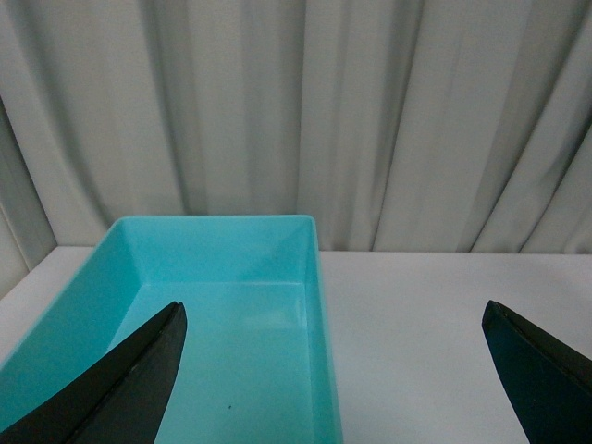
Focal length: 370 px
### Locate a turquoise bin with one point.
<319, 306>

